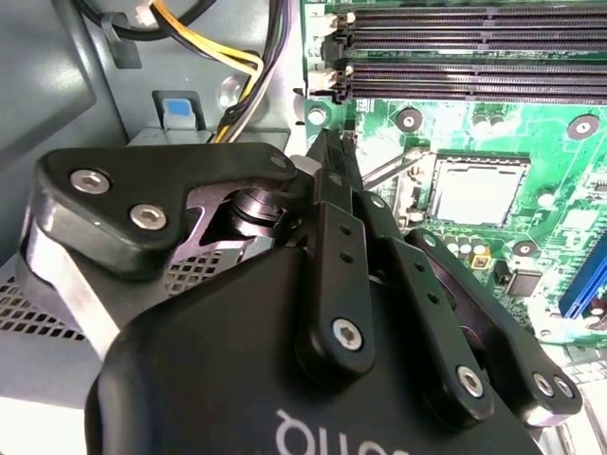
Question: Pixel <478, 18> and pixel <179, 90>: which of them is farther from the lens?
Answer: pixel <179, 90>

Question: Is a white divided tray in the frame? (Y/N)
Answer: N

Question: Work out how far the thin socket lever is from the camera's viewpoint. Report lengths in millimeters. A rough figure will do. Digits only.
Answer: 195

